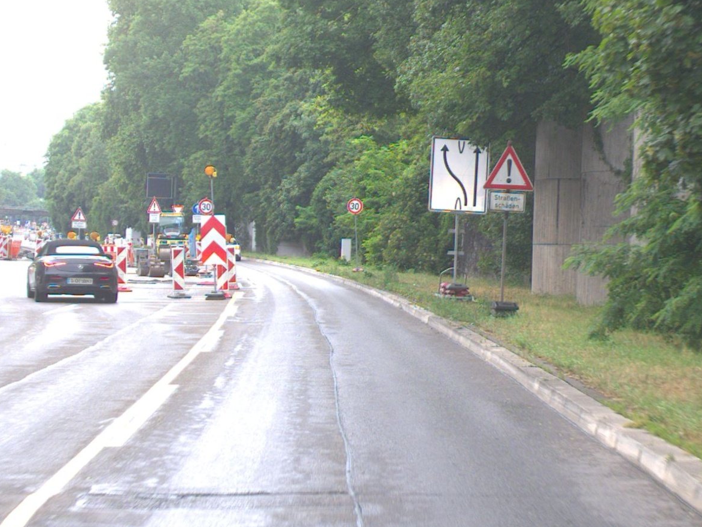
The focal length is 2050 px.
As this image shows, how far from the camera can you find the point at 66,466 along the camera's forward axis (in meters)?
13.0

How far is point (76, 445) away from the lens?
1443cm

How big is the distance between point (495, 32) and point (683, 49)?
84.6ft

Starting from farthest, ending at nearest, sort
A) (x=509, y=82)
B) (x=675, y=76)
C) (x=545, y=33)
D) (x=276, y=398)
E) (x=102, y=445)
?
(x=545, y=33)
(x=509, y=82)
(x=276, y=398)
(x=675, y=76)
(x=102, y=445)

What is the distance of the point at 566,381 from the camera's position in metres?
19.2

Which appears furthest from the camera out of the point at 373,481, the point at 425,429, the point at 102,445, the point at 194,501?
the point at 425,429

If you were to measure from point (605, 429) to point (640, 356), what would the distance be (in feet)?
21.9

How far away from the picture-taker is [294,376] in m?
21.5

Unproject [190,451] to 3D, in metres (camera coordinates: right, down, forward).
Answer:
(-1.11, 1.29, 14.20)

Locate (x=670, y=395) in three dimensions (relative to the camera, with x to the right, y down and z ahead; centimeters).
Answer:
(262, 108, 1678)

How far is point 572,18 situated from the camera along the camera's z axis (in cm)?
4295

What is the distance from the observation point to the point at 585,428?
1609 centimetres

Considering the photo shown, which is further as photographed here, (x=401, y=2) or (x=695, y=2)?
(x=401, y=2)

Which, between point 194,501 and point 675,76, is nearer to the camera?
point 194,501

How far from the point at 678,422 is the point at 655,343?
9.43 m

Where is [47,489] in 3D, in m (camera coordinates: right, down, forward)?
(-1.79, 1.32, 12.12)

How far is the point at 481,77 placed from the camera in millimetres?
42465

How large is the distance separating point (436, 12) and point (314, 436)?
37.0m

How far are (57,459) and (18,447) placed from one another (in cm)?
54

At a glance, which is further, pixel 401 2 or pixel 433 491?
pixel 401 2

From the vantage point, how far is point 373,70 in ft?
225

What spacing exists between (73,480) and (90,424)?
141 inches

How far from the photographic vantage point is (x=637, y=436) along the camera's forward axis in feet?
46.5
